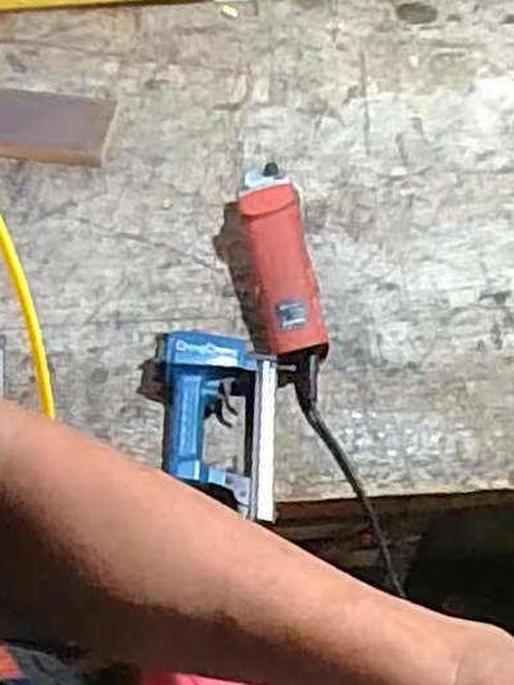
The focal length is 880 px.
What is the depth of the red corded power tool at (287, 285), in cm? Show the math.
Opposite edges: (266, 164), (315, 405)
Actual size parallel to the image plane ≈ 26.6 cm
Apparent size = √((315 - 266)² + (405 - 164)²) = 246 px
Depth = focal length · actual size / apparent size = 880 · 26.6 / 246 = 95.2 cm
